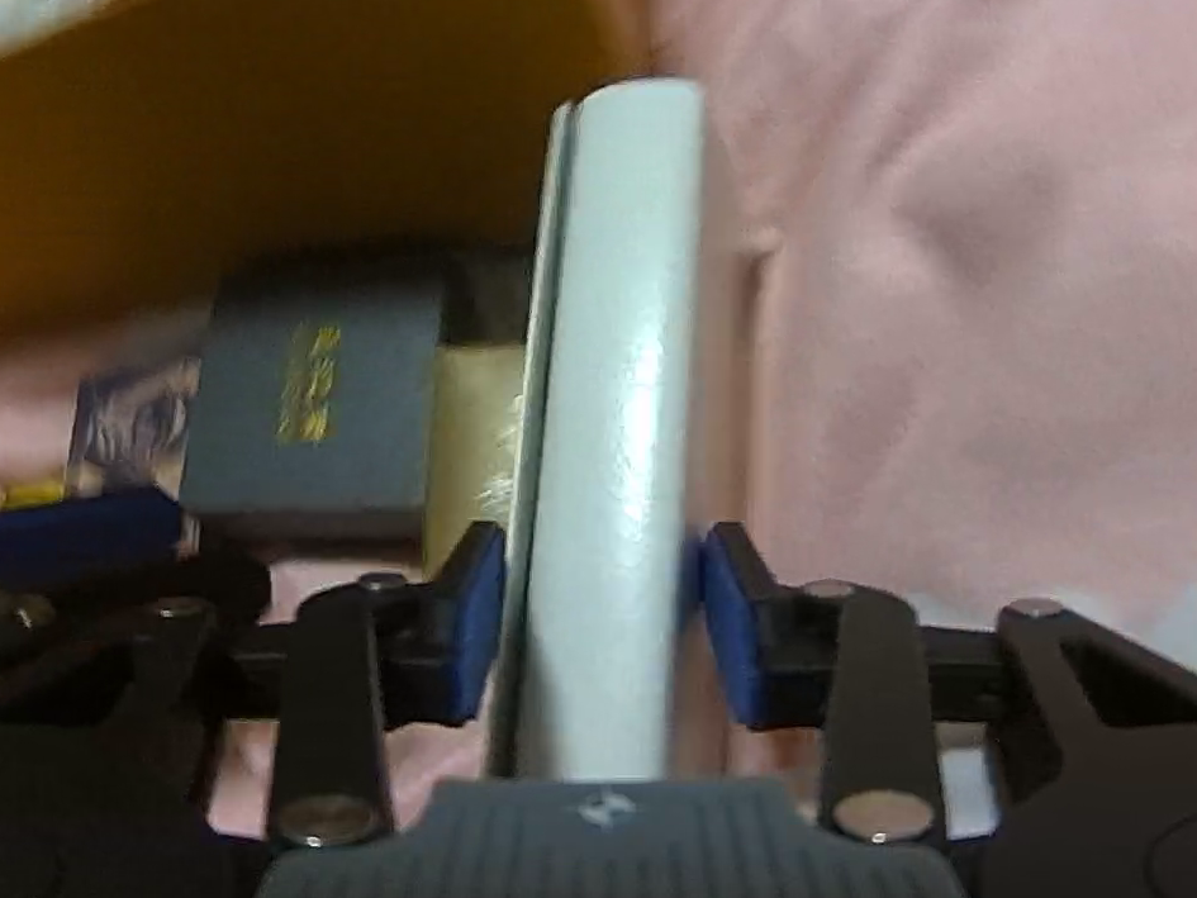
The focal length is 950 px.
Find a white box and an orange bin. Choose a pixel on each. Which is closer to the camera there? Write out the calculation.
White box: at (620, 431), depth ≈ 13.5 cm
Orange bin: at (221, 127), depth ≈ 21.8 cm
Comparison: 13.5 < 21.8
Closer: white box
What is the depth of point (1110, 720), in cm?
7.1
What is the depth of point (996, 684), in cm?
8.1
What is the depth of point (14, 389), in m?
0.29
